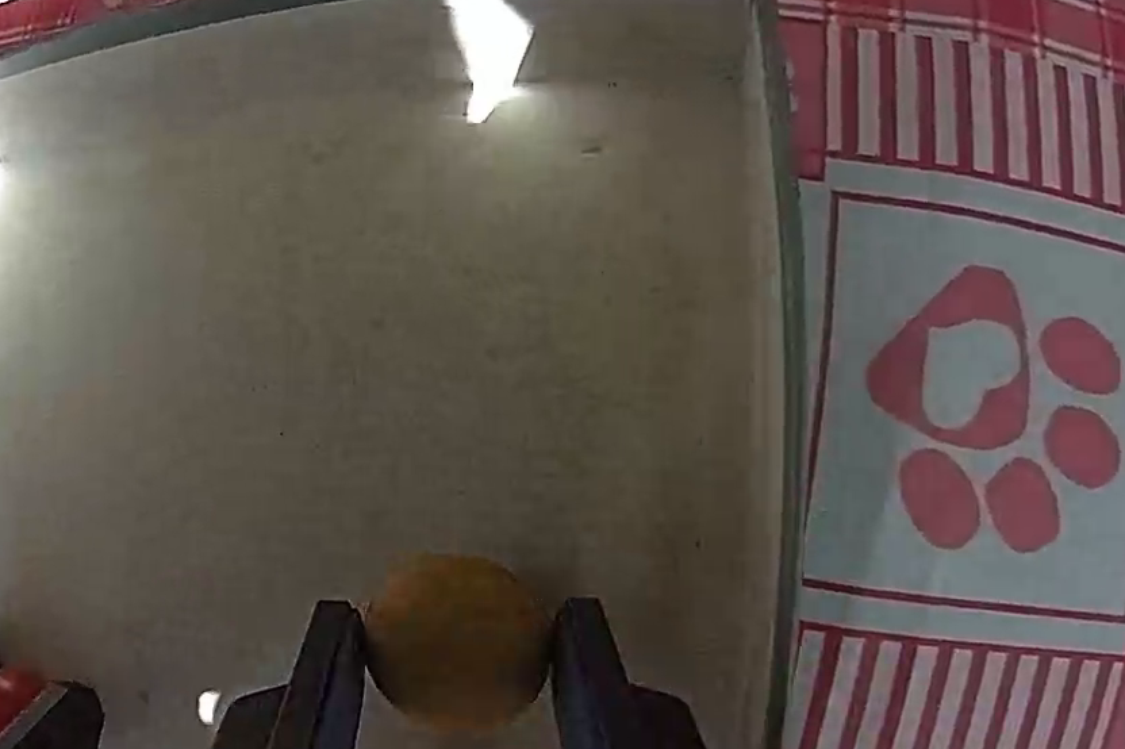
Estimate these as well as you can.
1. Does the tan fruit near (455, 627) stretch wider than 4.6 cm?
no
